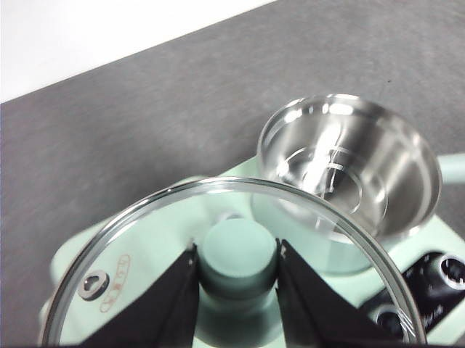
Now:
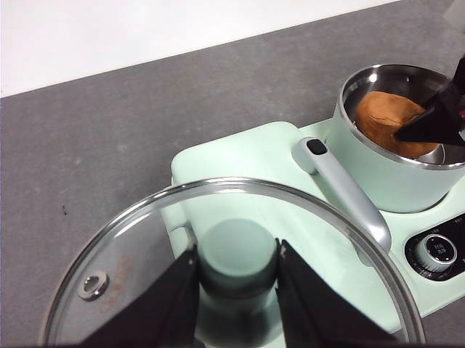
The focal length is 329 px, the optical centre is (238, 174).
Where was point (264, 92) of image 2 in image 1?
[179, 118]
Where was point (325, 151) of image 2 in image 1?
hidden
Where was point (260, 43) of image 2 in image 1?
[168, 52]
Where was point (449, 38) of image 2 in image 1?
[375, 27]
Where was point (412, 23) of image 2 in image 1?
[335, 12]
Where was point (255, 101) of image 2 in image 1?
[168, 133]
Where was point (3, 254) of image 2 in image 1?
out of view
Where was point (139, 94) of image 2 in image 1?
[18, 141]
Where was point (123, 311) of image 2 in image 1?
on the gripper
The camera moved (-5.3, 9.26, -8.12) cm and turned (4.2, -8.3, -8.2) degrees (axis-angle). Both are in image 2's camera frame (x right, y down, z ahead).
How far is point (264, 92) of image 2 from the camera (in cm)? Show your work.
In image 1: (179, 118)
Lens distortion: small
Without the rotation = (179, 118) rotated by (-4.2, 8.3, 8.2) degrees = (234, 139)
Disparity in y = 139 - 92 = 47 px
Pixels from centre = 139 - 174 = -35 px
Depth = (focal length * move down - pixels from centre * move ahead) / disparity = (329 * 9.26 - (-35) * (-8.12)) / 47 = (3046.54 - 284.2) / 47 = 2762.34 / 47 = 58.8 cm
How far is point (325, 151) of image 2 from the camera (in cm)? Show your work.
In image 1: hidden, so can't triangulate
Depth by eye ≈ 33.4 cm
